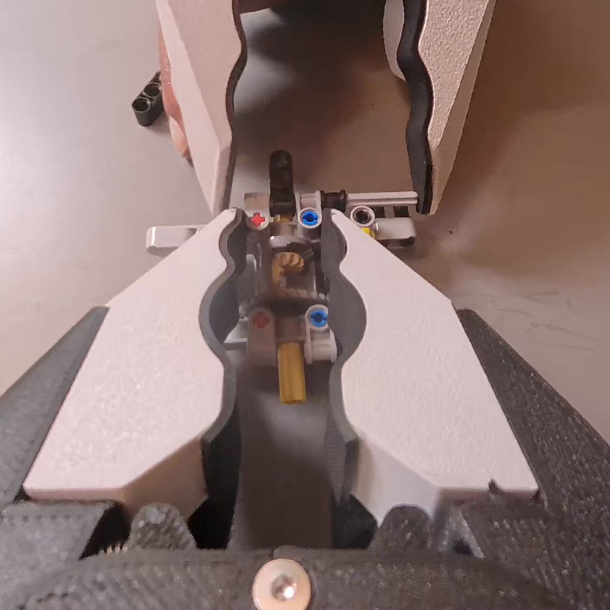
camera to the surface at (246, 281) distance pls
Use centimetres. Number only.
15
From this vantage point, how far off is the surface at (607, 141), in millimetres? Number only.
194
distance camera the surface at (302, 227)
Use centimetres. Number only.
14
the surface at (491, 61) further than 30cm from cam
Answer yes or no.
No
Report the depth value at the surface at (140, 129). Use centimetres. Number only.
18
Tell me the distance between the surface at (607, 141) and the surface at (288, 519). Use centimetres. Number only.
19
